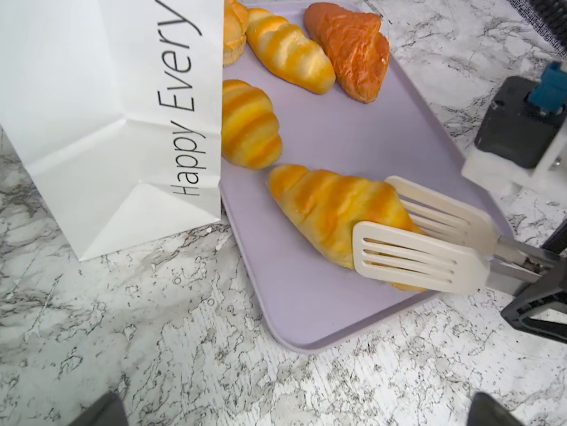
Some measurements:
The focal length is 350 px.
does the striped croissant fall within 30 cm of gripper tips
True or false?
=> true
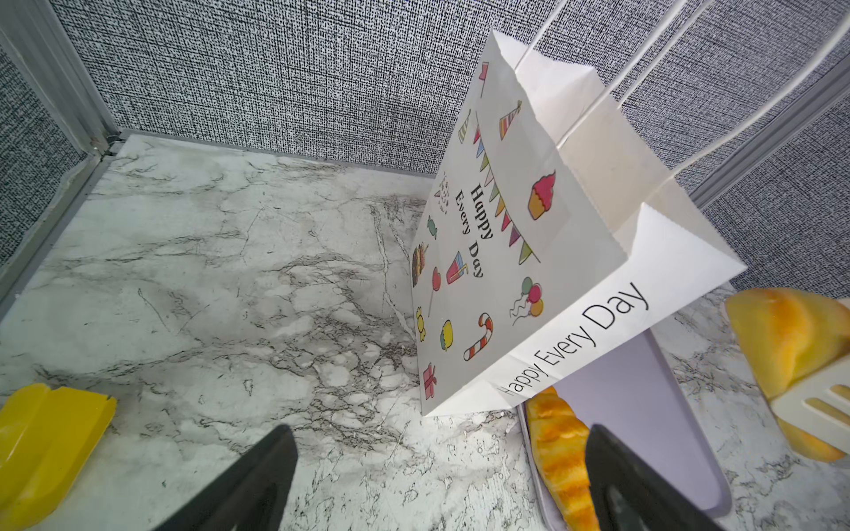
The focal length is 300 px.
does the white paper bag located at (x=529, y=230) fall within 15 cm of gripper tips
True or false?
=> true
